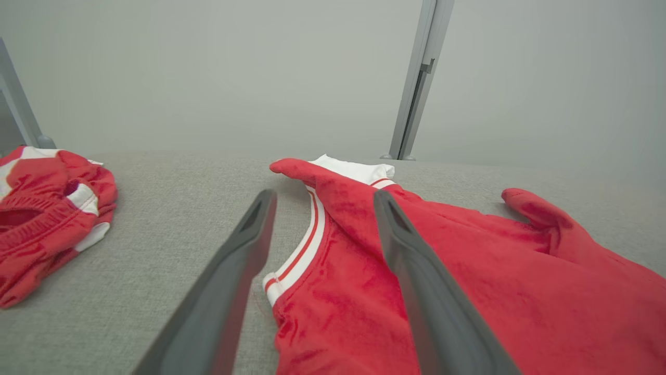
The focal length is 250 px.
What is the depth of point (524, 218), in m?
0.291
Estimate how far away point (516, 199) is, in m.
0.284
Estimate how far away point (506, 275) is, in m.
0.192
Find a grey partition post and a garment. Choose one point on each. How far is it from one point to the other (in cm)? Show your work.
Grey partition post: at (431, 35), depth ~ 58.1 cm
Garment: at (570, 302), depth ~ 17.0 cm
Gap across the image ~ 43.1 cm
Depth gap = 58.1 - 17.0 = 41.1 cm
Straight-line distance = sqrt(gap across the image**2 + depth gap**2) = sqrt(43.1**2 + 41.1**2) = 59.6 cm
